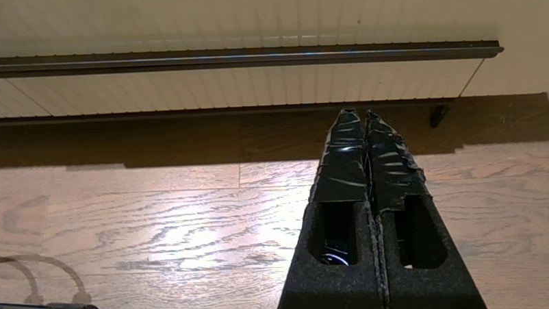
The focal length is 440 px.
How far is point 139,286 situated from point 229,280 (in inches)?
5.51

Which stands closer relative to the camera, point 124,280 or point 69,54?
point 69,54

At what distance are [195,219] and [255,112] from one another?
205 mm

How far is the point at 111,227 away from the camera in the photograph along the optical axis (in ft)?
2.46

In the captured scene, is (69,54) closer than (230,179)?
Yes

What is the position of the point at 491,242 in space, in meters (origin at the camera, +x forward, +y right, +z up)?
(0.684, 0.352, -0.142)

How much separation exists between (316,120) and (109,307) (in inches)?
17.50

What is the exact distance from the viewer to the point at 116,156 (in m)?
0.79

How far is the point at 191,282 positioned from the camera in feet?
2.32

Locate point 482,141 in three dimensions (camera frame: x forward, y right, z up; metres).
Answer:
(0.738, 0.363, 0.023)

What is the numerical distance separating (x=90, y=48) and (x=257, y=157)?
1.091ft

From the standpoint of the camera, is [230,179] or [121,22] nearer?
[121,22]

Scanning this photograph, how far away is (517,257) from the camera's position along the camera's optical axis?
67.2cm

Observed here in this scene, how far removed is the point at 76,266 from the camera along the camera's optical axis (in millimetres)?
733

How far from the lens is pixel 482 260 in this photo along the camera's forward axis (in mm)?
676

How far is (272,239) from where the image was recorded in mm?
718

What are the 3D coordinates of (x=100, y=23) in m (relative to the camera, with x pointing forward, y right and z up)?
(0.465, -0.173, 0.132)

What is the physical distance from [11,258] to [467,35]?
747 mm

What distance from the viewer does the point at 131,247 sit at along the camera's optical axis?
0.73m

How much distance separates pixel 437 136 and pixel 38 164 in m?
0.69

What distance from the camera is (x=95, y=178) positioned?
78.0 centimetres
